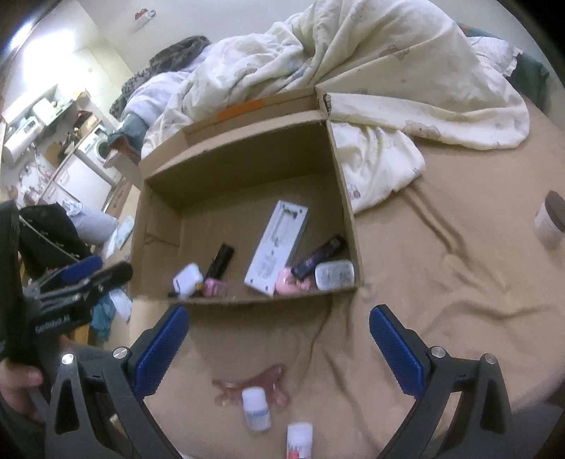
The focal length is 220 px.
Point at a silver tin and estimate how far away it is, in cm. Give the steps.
Location: (334, 274)
Endpoints: (332, 261), (337, 289)
Apparent span = √((337 - 332)² + (289 - 261)²) = 28 px
Actual span ≈ 3.1 cm
Distance = focal length × actual span / apparent span = 220 × 3.1 / 28 = 24.4 cm
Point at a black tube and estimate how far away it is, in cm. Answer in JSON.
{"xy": [221, 261], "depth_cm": 30.4}
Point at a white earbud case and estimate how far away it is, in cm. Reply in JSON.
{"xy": [188, 279], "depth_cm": 30.7}
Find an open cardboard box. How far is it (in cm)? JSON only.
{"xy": [244, 159], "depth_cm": 27.6}
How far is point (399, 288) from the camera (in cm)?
22.4
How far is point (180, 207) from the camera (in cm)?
36.9
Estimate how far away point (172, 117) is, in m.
0.38
